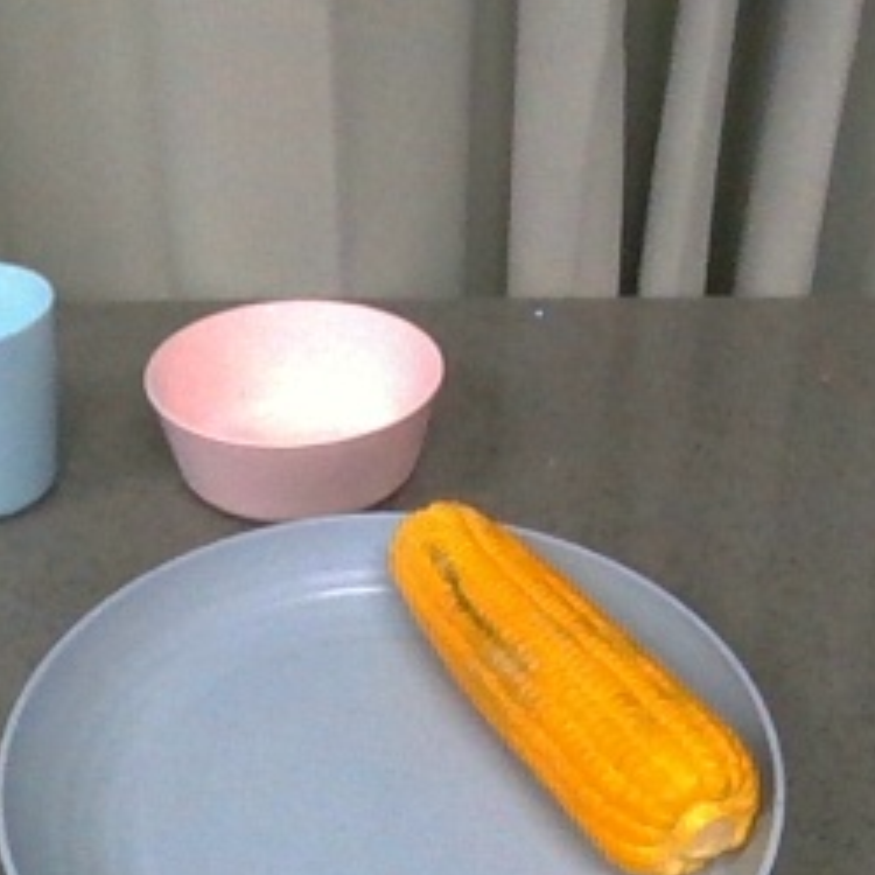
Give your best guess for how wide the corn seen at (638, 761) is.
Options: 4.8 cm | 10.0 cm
4.8 cm
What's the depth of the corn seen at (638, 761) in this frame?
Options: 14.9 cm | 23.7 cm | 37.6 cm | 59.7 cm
37.6 cm
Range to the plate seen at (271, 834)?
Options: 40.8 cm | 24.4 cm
40.8 cm
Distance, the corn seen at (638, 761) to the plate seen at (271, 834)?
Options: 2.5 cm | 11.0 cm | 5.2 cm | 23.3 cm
11.0 cm
